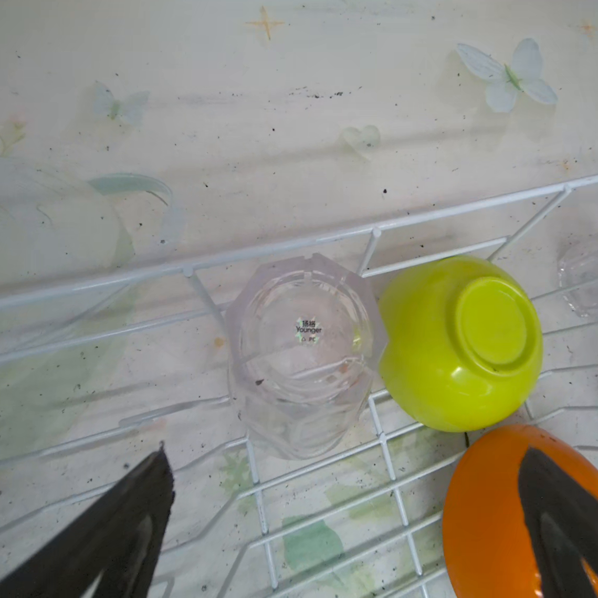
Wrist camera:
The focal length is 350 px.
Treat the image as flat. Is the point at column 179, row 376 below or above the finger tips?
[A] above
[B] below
[A] above
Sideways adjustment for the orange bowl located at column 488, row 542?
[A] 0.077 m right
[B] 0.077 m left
[A] 0.077 m right
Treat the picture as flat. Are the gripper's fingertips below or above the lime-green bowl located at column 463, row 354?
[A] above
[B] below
[B] below
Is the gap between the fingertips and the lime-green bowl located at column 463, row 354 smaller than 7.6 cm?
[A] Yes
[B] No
[B] No
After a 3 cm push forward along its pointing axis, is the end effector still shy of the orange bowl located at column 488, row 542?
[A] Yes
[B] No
[A] Yes
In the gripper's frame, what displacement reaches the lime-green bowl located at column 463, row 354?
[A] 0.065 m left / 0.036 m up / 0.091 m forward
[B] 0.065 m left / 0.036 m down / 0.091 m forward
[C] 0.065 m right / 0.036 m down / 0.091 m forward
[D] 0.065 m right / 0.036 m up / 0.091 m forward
[C] 0.065 m right / 0.036 m down / 0.091 m forward
